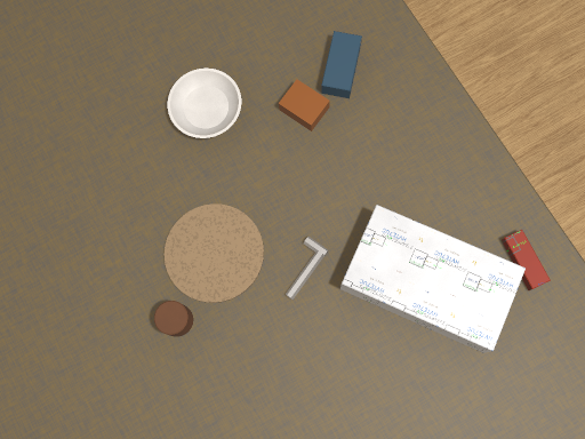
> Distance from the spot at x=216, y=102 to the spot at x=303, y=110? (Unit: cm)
9.4
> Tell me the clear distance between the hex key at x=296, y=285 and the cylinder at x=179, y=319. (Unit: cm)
9.4
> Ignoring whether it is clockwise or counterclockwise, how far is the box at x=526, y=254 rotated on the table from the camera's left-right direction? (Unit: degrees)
65
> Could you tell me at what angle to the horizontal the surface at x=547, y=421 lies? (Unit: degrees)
0
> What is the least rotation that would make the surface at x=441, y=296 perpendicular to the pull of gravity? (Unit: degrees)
0
